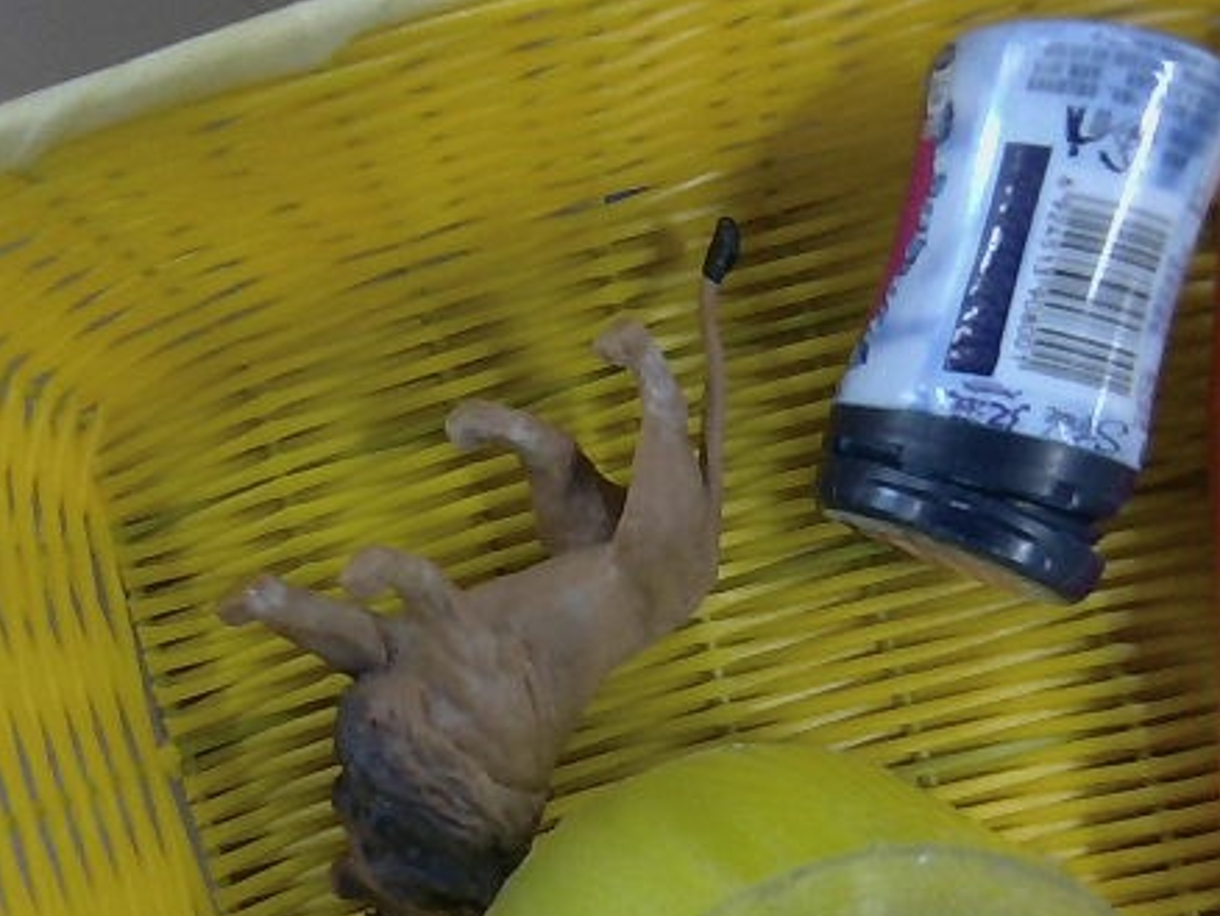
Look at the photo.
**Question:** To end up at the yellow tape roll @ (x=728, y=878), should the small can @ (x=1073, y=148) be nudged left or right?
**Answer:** Left

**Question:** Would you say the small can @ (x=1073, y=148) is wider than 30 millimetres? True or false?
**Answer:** True

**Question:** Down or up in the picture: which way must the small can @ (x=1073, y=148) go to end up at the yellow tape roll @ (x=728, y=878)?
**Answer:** Down

